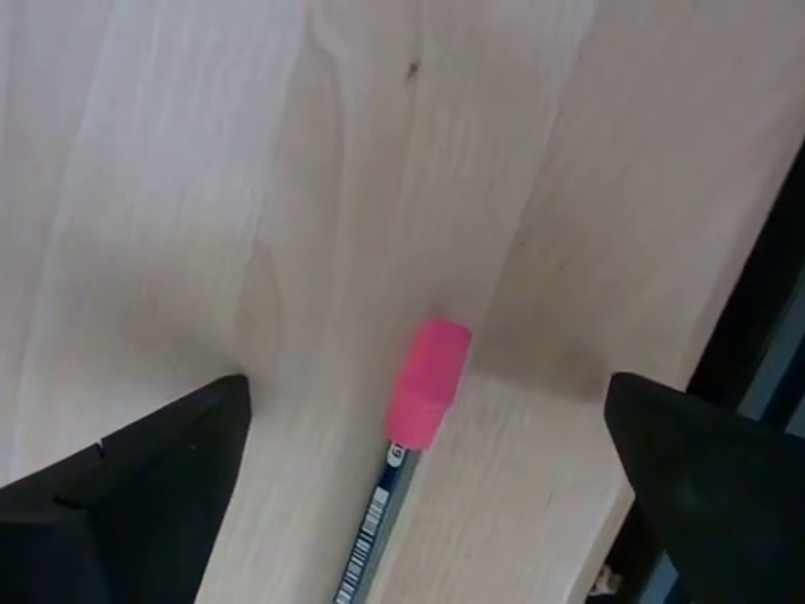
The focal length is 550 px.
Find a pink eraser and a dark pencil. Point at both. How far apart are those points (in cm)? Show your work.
Pink eraser: pixel (430, 381), depth ≈ 10.7 cm
Dark pencil: pixel (381, 502), depth ≈ 11.8 cm
Offset across the image ≈ 2.9 cm
Depth offset = 11.8 - 10.7 = 1.1 cm
Distance = sqrt(offset across the image^2 + depth offset^2) = sqrt(2.9^2 + 1.1^2) = 3.1 cm
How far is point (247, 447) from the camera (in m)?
0.115
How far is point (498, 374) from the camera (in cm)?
11.3
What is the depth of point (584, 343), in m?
0.111
